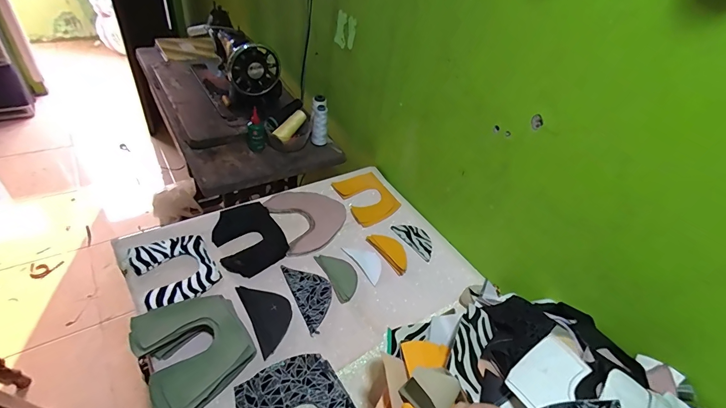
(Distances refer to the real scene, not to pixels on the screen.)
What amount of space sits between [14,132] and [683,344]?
2880 mm

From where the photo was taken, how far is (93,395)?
3.783ft

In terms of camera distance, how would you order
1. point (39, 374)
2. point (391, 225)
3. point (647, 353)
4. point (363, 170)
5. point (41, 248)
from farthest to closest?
point (41, 248), point (39, 374), point (363, 170), point (391, 225), point (647, 353)

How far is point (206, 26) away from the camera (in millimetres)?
1048

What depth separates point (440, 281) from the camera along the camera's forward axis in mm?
736

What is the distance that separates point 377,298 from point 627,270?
15.47 inches

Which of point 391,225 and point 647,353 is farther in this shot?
point 391,225

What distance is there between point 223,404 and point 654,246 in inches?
24.86

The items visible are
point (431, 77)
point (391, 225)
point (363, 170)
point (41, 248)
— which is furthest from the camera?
point (41, 248)

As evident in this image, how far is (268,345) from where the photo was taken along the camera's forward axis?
1.947ft

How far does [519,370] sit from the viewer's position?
0.408 metres

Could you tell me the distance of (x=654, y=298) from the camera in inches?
19.48

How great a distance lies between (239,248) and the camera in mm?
732

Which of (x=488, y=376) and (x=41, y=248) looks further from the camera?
(x=41, y=248)

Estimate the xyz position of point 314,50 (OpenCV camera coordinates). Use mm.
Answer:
(-140, -445, 1060)

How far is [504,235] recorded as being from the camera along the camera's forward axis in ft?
2.261

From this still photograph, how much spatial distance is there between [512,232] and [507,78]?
271mm

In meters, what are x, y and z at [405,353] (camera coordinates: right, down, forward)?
(0.056, 0.199, 0.486)

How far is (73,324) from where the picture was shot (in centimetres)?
127.0

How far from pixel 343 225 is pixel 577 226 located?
44.8cm

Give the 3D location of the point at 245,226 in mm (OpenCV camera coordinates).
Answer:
(-244, 47, 760)

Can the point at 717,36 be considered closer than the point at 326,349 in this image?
Yes

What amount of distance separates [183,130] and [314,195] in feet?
1.327
